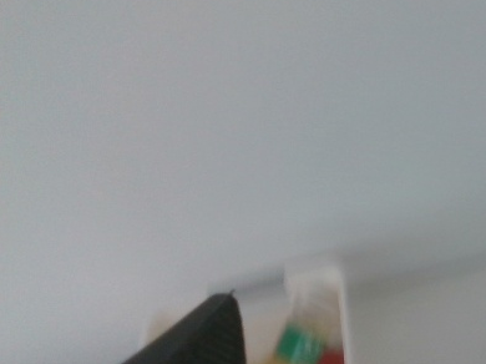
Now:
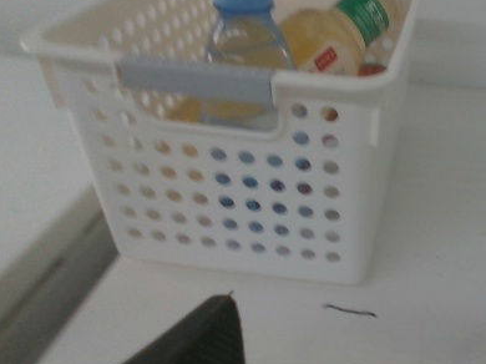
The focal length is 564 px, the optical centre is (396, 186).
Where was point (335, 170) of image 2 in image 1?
out of view
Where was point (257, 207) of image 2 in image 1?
out of view
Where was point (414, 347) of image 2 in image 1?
out of view
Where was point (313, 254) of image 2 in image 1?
out of view
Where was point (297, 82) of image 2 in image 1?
out of view
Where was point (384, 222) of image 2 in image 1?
out of view
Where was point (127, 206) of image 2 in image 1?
out of view
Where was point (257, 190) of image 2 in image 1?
out of view
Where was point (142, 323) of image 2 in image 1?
out of view
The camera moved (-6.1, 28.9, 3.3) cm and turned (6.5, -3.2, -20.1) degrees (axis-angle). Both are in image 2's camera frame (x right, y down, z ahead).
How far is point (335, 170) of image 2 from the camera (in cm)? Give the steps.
Match in image 1: out of view, so can't triangulate
Depth by eye ≈ 29.3 cm
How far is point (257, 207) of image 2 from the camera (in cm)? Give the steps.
Match in image 1: out of view, so can't triangulate
Depth by eye ≈ 32.3 cm
